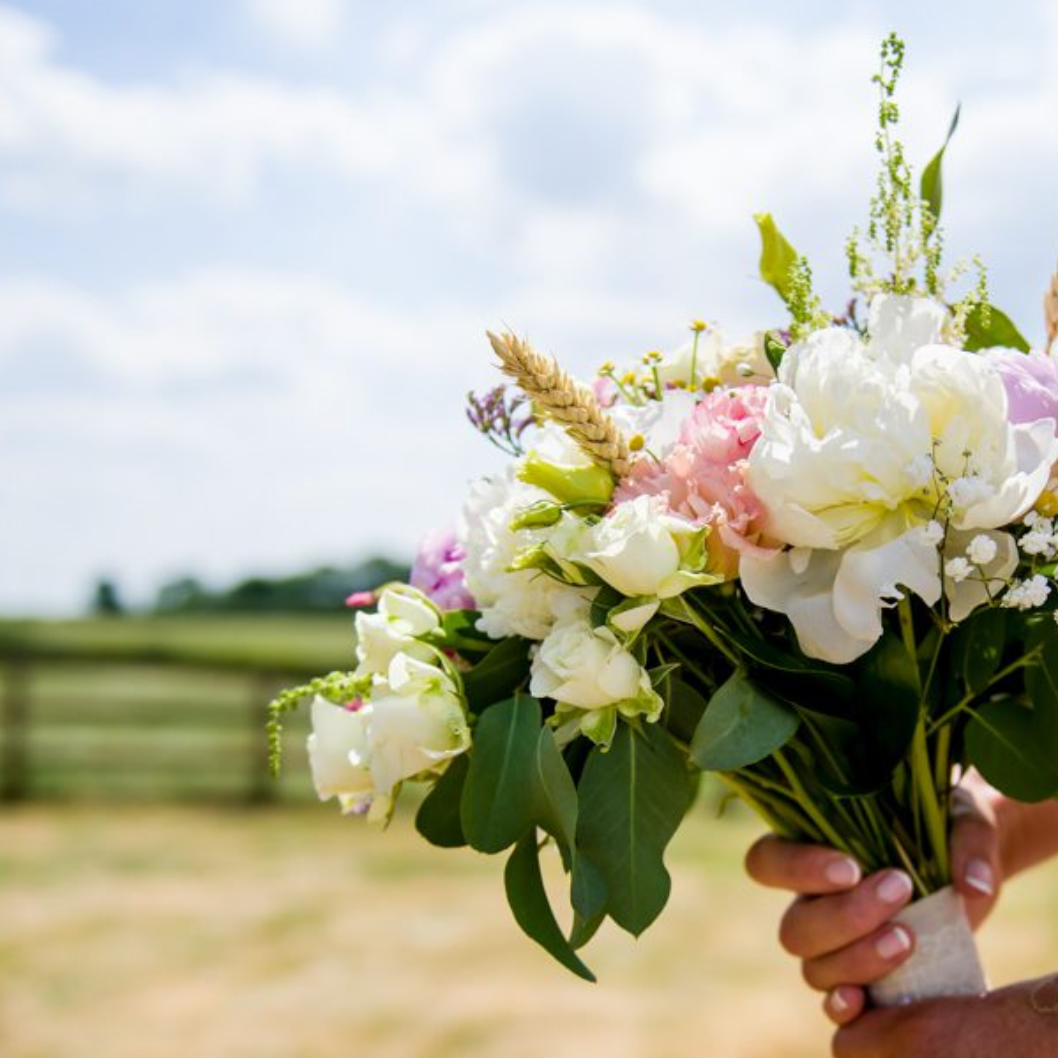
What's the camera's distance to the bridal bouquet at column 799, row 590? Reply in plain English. Roughly 20.3 inches from the viewpoint.
